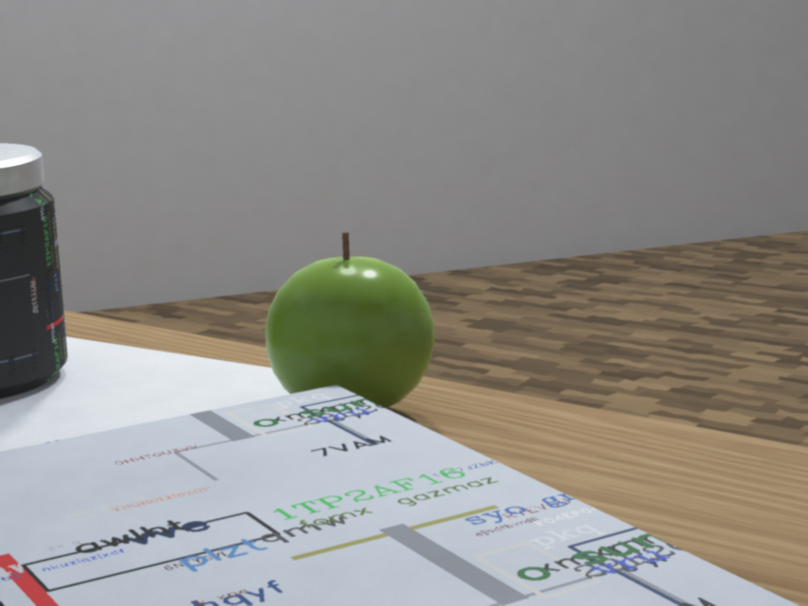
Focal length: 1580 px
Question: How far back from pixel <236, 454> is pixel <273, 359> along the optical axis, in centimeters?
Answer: 10cm, approximately.

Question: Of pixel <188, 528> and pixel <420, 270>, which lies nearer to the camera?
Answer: pixel <188, 528>

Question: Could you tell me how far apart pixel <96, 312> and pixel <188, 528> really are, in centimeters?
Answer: The distance is about 304cm.

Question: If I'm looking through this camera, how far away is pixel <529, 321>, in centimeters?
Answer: It's roughly 320cm from the lens.

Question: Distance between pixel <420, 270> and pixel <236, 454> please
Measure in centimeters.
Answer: Roughly 319cm in a straight line.

